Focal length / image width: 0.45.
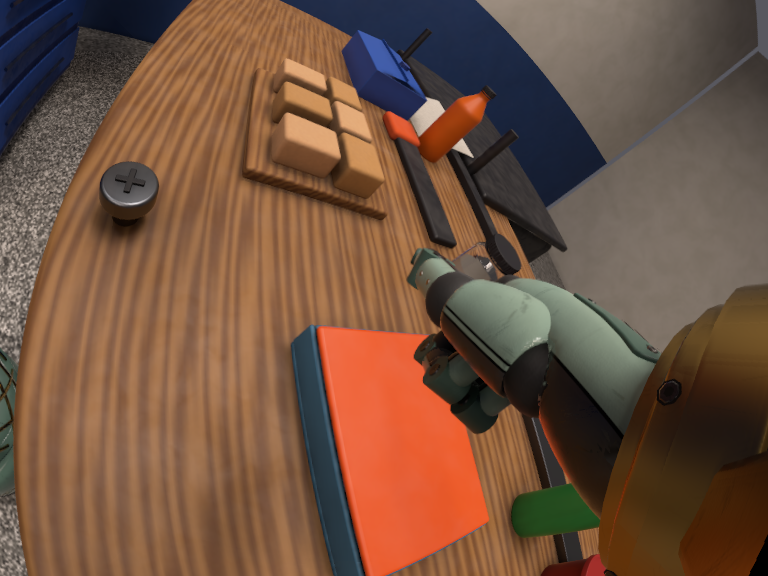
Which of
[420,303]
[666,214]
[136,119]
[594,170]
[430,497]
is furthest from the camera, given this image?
[594,170]

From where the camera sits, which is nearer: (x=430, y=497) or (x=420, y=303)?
(x=430, y=497)

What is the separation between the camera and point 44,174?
0.843 metres

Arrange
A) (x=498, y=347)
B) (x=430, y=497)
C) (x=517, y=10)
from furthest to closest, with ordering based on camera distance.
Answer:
(x=517, y=10) → (x=430, y=497) → (x=498, y=347)

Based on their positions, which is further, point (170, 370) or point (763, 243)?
point (763, 243)

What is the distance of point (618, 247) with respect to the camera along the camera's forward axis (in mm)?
3536

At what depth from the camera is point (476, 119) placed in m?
0.670

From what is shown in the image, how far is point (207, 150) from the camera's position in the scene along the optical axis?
0.362 m

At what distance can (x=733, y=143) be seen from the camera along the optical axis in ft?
7.632

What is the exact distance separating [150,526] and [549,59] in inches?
132.49

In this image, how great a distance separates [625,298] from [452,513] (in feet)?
13.724

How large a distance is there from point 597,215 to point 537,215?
3.528 meters

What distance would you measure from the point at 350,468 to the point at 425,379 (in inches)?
6.33

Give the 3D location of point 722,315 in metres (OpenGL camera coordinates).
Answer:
(0.047, -0.004, -0.032)

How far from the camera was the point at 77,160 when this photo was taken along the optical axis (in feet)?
3.175

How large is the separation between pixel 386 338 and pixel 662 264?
13.806ft

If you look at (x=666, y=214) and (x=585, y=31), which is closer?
(x=585, y=31)

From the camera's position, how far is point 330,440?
24.6 cm

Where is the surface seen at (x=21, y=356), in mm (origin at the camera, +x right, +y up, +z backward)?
(-269, -51, -155)

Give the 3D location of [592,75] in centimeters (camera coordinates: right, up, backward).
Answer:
(195.2, 198.9, -243.3)

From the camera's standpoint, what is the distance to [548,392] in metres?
0.063

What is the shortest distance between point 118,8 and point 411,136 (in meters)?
2.275

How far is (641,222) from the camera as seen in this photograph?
331.8 centimetres
